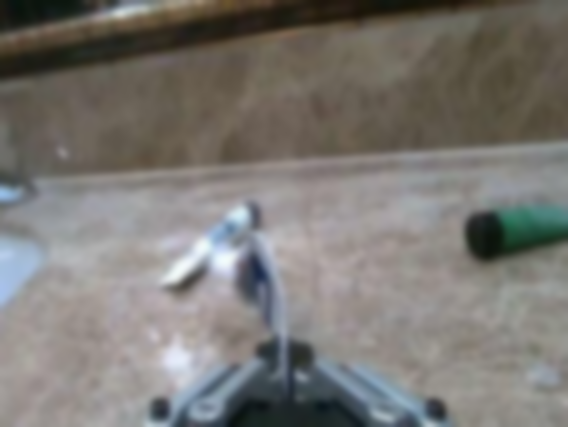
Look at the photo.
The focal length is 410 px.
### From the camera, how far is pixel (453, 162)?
49.5 centimeters

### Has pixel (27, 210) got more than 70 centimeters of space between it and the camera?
no

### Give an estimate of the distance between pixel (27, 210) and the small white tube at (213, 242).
34.6 centimeters

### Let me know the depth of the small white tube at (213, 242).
37.2 centimeters

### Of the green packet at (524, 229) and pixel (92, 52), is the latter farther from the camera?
yes

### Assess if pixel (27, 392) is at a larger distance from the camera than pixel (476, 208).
no

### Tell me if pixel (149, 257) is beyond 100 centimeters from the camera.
no

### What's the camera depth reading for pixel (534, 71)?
48.4 centimeters

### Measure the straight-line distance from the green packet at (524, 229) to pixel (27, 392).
37.1 centimeters

